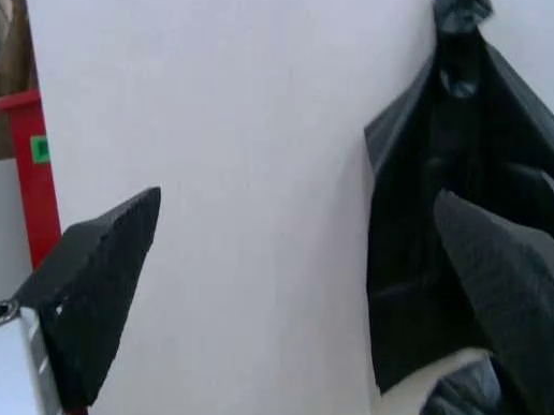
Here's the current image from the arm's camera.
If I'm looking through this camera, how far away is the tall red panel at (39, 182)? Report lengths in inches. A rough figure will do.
26 in
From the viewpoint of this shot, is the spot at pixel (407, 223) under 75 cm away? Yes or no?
Yes
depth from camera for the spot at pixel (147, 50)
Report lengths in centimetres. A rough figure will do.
50 cm
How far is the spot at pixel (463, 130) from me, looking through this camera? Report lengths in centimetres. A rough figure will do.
49 cm
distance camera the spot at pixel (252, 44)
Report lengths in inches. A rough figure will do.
19 in
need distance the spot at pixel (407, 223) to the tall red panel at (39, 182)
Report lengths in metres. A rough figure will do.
0.67 m
